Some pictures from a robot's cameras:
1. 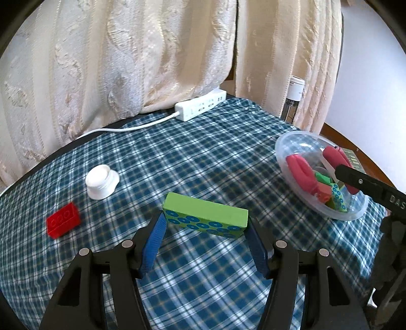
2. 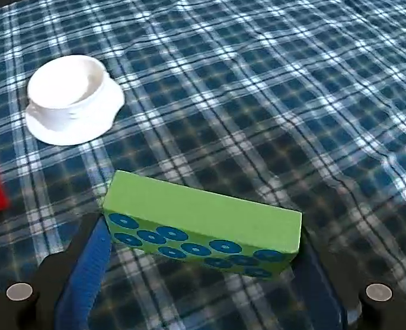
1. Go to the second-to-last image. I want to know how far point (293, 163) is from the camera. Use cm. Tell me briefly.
The camera is 20.0 cm from point (293, 163).
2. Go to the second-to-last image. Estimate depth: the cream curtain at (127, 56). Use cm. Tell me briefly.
Maybe 22.3 cm.
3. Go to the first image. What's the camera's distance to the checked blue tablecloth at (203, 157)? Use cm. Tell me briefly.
27.7 cm or so.
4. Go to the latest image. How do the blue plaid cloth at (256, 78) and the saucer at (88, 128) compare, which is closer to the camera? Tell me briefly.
The saucer is the nearer one.
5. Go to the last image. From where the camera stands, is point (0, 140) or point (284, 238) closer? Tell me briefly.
The nearer one is point (284, 238).
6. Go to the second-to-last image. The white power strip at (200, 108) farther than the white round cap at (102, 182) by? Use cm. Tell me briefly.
Roughly 18.6 cm.
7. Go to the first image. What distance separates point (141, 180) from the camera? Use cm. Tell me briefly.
Roughly 23.8 cm.
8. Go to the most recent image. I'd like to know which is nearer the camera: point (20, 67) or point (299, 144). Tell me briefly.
That's point (299, 144).
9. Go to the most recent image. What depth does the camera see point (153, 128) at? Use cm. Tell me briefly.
The camera is 21.6 cm from point (153, 128).
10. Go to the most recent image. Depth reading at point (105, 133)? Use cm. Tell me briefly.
It's roughly 21.2 cm from the lens.
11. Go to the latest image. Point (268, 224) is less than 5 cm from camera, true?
No.
